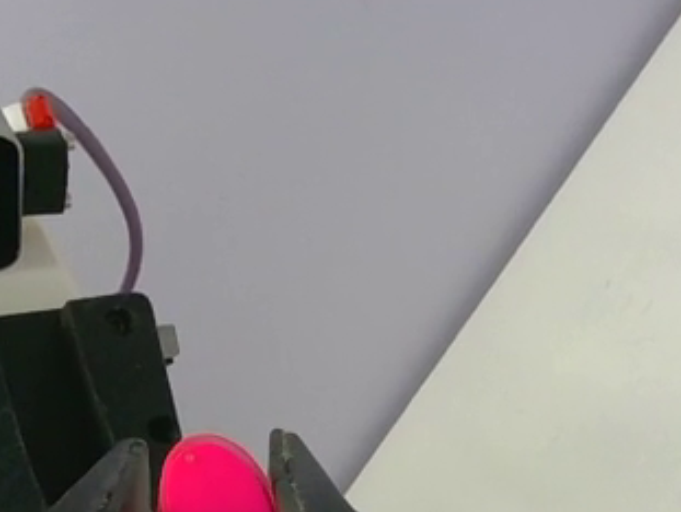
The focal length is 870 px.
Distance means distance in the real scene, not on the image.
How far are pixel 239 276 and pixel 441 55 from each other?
0.820 feet

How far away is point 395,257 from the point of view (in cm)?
76.8

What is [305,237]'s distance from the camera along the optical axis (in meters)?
0.745

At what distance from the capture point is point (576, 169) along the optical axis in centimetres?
78.0

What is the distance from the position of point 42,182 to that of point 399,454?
55.2 cm

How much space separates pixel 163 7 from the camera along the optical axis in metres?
0.692

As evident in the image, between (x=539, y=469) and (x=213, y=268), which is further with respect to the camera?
(x=213, y=268)

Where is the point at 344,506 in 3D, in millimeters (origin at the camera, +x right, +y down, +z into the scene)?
(1, 31, 105)

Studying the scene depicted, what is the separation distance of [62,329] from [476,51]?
60.9cm

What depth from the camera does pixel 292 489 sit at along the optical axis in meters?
0.111

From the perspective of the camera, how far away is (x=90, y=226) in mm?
699

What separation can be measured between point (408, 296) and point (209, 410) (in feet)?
0.662

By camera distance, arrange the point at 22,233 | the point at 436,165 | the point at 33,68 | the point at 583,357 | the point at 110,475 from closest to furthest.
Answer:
the point at 110,475, the point at 22,233, the point at 583,357, the point at 33,68, the point at 436,165

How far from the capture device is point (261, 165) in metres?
0.728

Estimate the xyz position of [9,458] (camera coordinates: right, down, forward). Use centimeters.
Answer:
(-7.1, 4.3, 17.7)

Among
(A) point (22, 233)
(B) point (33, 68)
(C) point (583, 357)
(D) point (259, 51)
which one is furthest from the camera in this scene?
(D) point (259, 51)

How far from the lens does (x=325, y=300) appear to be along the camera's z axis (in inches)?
29.79

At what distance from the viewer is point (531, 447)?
1.940 feet

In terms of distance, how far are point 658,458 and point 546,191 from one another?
349 mm

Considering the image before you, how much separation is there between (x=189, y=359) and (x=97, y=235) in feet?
0.430

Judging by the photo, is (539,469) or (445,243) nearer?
(539,469)

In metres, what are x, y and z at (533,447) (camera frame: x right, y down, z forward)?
(0.128, 0.129, 0.589)

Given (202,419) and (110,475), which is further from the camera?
(202,419)
